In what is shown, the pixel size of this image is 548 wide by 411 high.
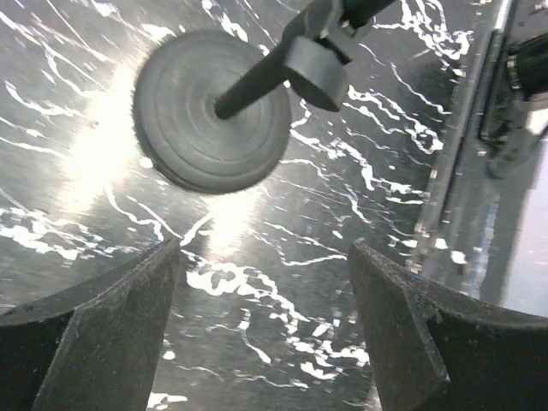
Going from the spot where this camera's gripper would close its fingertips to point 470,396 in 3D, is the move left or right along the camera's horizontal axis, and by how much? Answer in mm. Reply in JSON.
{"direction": "right", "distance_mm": 42}

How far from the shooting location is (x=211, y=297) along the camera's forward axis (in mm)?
249

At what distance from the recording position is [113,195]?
0.222 meters

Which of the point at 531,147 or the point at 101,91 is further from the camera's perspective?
the point at 531,147

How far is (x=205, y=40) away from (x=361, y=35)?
0.490ft

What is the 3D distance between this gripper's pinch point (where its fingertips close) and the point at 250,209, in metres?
0.113

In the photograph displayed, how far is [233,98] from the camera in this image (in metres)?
0.199

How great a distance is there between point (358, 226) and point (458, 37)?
0.238 metres

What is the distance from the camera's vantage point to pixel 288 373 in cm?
27.5

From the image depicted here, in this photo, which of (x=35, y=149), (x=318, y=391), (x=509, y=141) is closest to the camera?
(x=35, y=149)

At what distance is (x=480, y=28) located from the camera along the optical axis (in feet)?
1.204

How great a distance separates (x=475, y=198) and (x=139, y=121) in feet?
1.149

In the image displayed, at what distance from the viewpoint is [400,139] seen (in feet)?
1.053

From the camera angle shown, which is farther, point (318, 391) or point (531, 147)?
point (531, 147)

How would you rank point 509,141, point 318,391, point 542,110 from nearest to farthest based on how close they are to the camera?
point 318,391, point 509,141, point 542,110

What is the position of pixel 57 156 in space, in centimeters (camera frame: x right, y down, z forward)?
(-13.2, -3.3, 20.9)

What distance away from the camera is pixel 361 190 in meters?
0.303

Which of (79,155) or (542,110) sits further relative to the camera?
(542,110)

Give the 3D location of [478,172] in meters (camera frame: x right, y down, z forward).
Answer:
(0.233, -0.040, 0.368)

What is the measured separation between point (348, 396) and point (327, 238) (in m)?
0.146

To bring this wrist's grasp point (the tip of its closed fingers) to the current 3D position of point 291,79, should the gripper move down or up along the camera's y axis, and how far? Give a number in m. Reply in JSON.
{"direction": "up", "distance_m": 0.063}

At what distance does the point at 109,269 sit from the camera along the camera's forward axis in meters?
0.221

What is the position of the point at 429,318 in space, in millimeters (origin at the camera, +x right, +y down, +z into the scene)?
(37, 25, 76)

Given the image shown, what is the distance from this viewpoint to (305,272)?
0.281m

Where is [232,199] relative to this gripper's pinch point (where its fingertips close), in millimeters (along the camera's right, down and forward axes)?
(-25, -25, 105)

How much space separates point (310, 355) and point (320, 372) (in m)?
0.020

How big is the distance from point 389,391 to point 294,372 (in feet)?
0.643
